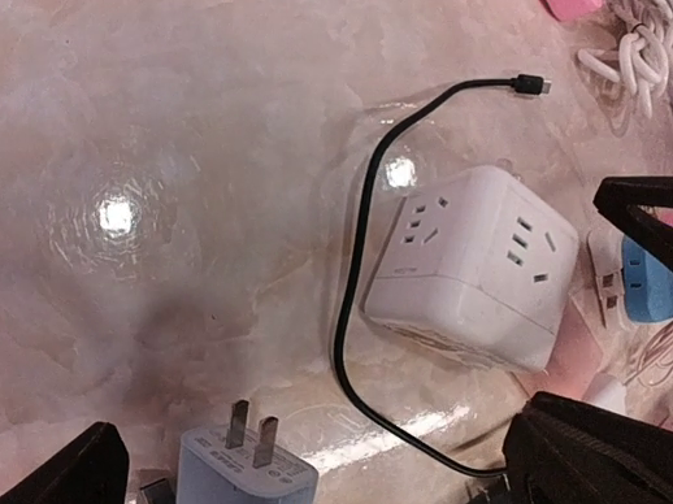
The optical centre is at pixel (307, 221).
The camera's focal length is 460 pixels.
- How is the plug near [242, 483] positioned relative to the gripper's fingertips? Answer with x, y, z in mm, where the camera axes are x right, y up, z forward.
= (-19, -19, 13)
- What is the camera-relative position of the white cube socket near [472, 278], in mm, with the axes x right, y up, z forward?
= (49, -17, 131)
